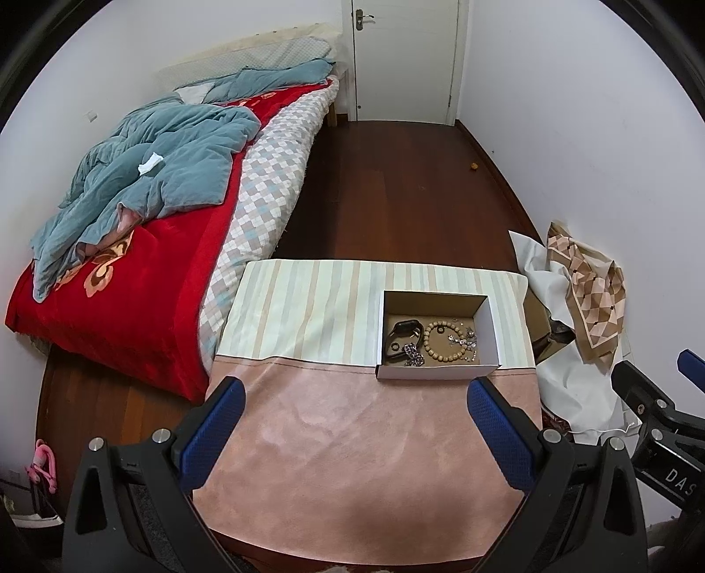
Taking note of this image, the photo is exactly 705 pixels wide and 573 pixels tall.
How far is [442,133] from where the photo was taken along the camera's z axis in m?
1.818

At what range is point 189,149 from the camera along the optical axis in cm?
59.0

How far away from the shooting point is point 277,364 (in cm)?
40.9

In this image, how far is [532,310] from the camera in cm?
77.0

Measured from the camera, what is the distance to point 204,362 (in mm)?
434

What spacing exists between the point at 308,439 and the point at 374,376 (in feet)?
0.462

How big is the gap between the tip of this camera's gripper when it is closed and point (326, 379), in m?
0.294

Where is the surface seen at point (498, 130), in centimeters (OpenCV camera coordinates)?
(89.8, -105.7, 127.4)

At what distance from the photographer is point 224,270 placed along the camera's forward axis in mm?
489

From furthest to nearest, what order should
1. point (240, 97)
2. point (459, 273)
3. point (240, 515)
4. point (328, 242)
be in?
point (240, 97), point (328, 242), point (459, 273), point (240, 515)

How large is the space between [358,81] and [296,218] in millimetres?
1420

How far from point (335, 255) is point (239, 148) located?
58.1cm

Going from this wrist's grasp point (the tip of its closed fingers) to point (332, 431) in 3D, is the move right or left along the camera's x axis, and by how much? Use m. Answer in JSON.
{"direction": "left", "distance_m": 0.033}

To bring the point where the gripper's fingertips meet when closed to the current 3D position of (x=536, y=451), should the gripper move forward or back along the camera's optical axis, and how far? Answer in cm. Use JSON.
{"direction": "back", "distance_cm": 7.1}

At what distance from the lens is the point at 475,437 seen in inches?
13.62

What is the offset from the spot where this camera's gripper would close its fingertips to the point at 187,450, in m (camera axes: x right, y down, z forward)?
(-0.051, 0.011, -0.069)

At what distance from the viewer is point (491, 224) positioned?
1.217 meters

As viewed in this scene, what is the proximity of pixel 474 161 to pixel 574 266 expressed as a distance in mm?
1174

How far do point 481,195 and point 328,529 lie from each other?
1.603m

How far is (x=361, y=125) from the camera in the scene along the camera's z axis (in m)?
1.883

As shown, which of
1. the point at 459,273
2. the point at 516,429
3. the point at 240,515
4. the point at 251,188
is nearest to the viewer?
the point at 516,429

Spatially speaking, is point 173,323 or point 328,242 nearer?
point 173,323

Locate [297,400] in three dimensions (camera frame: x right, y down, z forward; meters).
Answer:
(-0.088, 0.156, 0.389)

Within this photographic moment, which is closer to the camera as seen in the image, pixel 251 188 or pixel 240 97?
pixel 251 188

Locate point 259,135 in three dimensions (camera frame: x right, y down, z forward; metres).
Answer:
(-0.349, -0.603, 0.818)

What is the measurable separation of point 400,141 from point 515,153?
33.48 inches

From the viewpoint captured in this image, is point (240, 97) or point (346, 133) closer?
point (240, 97)
